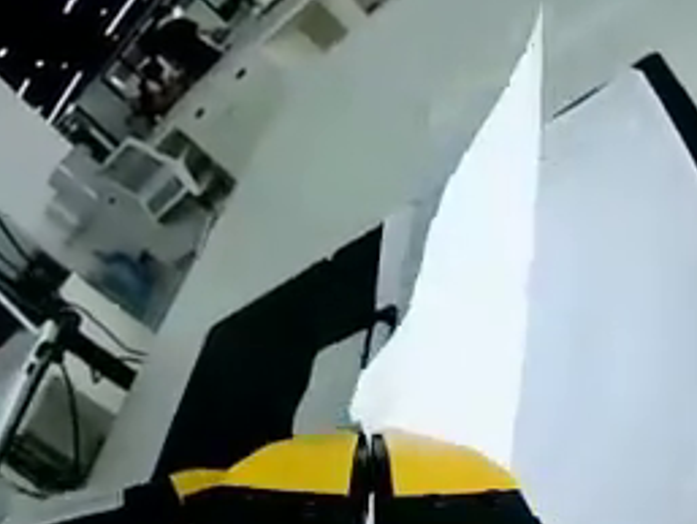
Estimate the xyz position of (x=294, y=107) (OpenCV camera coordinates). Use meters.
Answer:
(-0.099, -0.278, 1.005)

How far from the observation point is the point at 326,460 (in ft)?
0.332

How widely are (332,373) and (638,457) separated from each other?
225 mm

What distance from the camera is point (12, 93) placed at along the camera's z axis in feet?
13.604

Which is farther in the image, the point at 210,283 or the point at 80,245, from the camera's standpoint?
the point at 80,245

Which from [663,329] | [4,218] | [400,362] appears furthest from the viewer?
[4,218]

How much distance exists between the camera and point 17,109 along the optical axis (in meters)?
4.130

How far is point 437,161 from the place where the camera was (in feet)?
1.496

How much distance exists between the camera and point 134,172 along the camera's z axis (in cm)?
331.6

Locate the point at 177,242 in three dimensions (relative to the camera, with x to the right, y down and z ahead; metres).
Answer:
(-1.121, -0.108, 3.654)

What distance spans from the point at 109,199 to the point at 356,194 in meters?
3.450

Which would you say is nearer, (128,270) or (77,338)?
(77,338)

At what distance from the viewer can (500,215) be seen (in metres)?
0.155

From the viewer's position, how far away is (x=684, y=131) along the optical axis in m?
0.257

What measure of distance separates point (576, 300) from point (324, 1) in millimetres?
3285

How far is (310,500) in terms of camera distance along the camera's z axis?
0.282ft

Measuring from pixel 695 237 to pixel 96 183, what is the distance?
383.0 centimetres

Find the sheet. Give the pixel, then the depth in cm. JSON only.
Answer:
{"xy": [489, 283], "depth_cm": 14.7}
